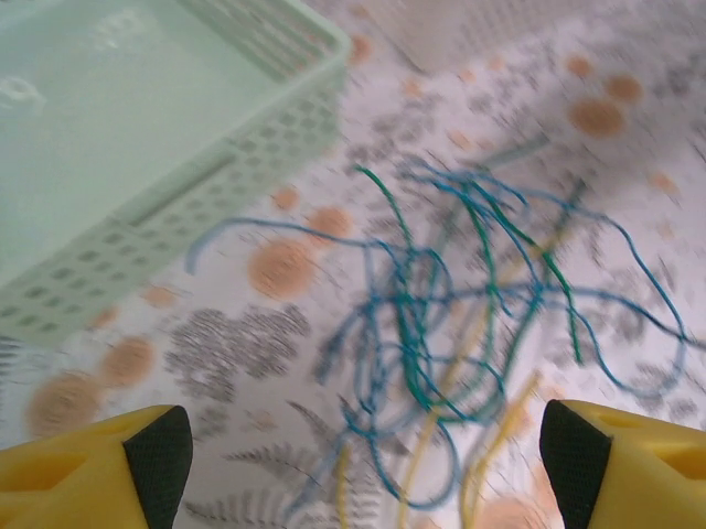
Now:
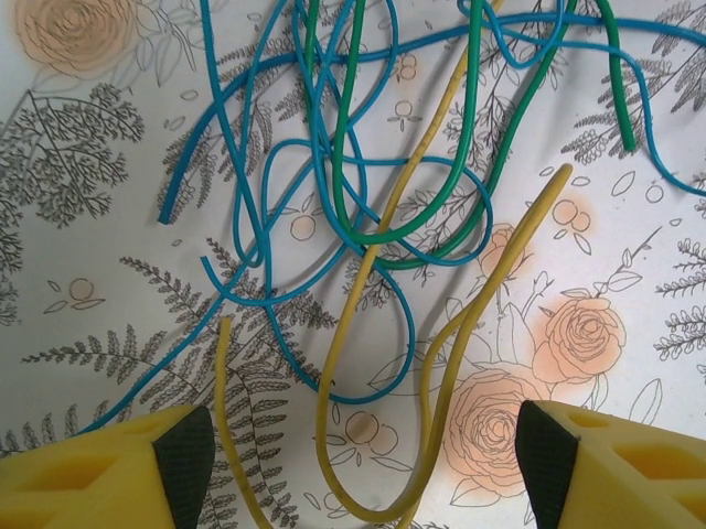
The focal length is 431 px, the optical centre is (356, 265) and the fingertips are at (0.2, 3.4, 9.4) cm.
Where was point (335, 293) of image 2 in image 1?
[412, 437]
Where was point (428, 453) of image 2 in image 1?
out of view
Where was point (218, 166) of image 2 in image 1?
[349, 354]
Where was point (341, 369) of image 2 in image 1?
[413, 485]
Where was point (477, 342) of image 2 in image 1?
[498, 476]
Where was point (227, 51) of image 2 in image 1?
[358, 292]
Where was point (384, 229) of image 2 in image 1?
[442, 398]
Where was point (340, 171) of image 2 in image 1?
[417, 362]
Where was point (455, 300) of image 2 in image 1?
[482, 446]
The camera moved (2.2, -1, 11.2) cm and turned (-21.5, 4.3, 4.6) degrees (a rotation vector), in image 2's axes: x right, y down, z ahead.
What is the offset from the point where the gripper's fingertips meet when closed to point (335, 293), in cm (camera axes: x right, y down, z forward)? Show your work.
In image 1: (412, 437)
Lens distortion: small
Without the rotation = (412, 437) rotated by (21.5, -4.3, -4.6) degrees = (383, 263)
Shift in x = 383 - 335 = 48 px
Pixels from centre = 383 - 356 = 27 px
Depth = (focal length * move right - pixels from centre * move ahead) / shift = (431 * 2.2 - 27 * 11.2) / 48 = (948.2 - 302.4) / 48 = 645.8 / 48 = 13.5 cm
Right of the camera = (x - centre x) * depth / focal length = (335 - 356) * 13.5 / 431 = -0.7 cm
Down from the camera = (y - centre y) * depth / focal length = (293 - 265) * 13.5 / 431 = 0.9 cm
Offset = (right, down, depth) - fingertips = (-0.7, 0.9, 13.5) - (0.2, 3.4, 9.4) = (-0.9, -2.5, 4.1) cm
Would closing now pinch that exact spot? no
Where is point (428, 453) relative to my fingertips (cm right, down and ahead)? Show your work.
In image 1: out of view, so can't triangulate
Depth ~ 13.3 cm
Right of the camera = (x - centre x) * depth / focal length = (428 - 356) * 13.3 / 431 = 2.2 cm
Down from the camera = (y - centre y) * depth / focal length = (453 - 265) * 13.3 / 431 = 5.8 cm
Offset = (right, down, depth) - fingertips = (2.2, 5.8, 13.3) - (0.2, 3.4, 9.4) = (2.0, 2.4, 3.9) cm
Would closing now pinch that exact spot? no
